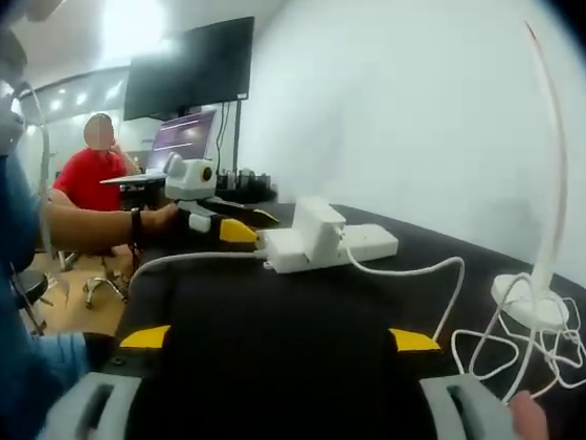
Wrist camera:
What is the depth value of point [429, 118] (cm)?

Roughly 53.9cm from the viewpoint.

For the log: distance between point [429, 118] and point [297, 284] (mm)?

Best guess: 650mm.

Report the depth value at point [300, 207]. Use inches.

About 9.8in from the camera.

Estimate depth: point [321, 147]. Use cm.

105.8cm, roughly.

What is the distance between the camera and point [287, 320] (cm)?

Roughly 16.1cm.

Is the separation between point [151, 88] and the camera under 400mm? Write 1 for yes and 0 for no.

0

